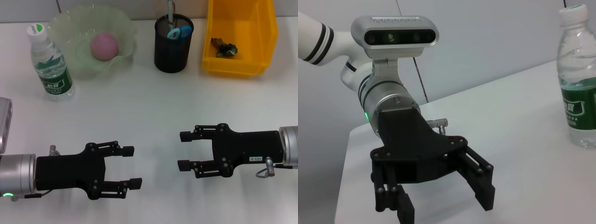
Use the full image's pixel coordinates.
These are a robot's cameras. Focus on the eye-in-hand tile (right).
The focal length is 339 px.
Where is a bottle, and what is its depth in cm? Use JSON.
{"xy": [585, 85], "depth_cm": 40.6}
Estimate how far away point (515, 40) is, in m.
0.860
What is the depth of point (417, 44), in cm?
37.5
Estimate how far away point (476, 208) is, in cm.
39.0
